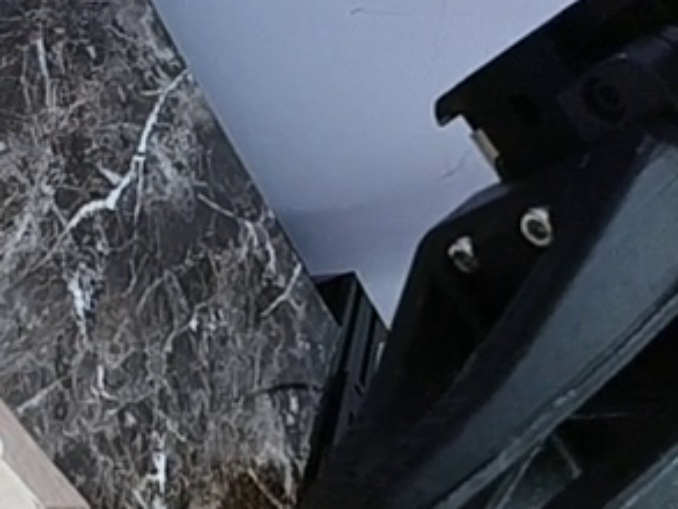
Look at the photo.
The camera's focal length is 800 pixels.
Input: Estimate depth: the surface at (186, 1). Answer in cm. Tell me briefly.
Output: Looks like 57.3 cm.
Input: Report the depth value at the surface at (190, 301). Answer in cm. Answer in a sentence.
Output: That's 44.7 cm.
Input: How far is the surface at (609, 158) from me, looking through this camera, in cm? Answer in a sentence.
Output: It's about 11.3 cm away.
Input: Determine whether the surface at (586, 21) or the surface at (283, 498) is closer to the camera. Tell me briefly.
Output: Looks like the surface at (586, 21).
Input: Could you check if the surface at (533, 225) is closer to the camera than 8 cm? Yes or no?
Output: No.
